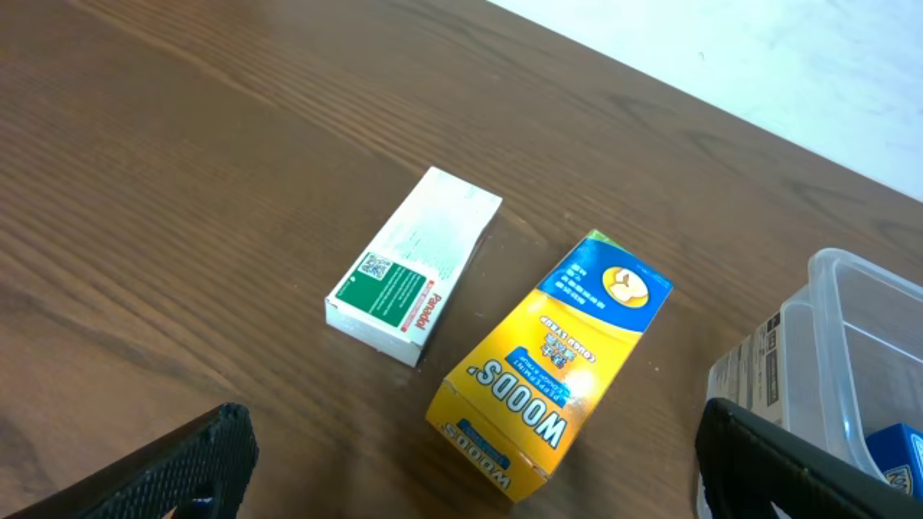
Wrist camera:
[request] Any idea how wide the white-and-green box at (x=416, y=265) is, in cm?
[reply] Approximately 5.1 cm.
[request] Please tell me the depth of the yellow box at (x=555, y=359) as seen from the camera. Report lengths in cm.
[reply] 21.2 cm from the camera.
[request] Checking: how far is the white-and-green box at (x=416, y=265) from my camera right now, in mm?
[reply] The depth is 246 mm.
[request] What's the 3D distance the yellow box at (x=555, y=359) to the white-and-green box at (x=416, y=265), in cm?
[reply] My estimate is 8.6 cm.
